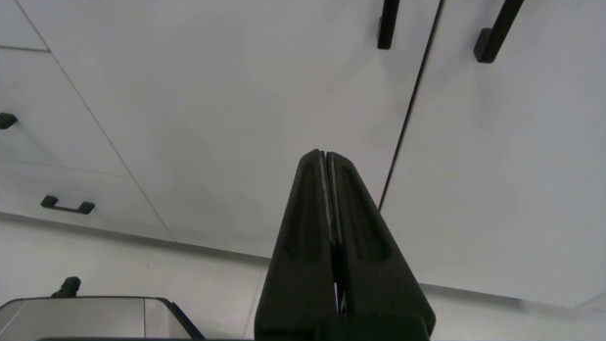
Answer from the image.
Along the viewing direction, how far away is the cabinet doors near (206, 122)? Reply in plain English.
As far as I can tell, the cabinet doors near (206, 122) are 418 millimetres from the camera.
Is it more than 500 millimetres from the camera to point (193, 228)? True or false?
true
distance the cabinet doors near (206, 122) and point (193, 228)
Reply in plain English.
The distance of the cabinet doors near (206, 122) from point (193, 228) is about 321 millimetres.
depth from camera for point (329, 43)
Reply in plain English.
Point (329, 43) appears at a camera distance of 315 millimetres.
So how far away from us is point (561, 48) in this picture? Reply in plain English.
Point (561, 48) lies at roughly 293 millimetres from the camera.
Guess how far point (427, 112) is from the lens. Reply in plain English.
Point (427, 112) appears at a camera distance of 365 millimetres.
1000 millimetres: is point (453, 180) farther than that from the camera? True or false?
false
